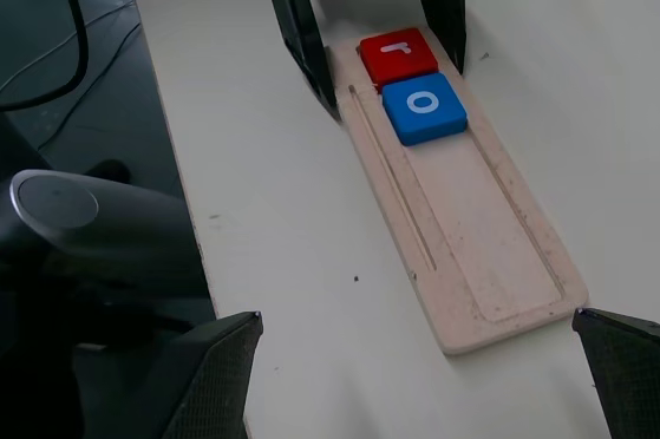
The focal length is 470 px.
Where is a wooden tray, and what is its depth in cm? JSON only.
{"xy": [491, 270], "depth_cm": 18.4}
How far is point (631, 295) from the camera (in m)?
0.178
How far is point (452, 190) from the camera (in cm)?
20.3
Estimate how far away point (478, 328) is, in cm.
17.0
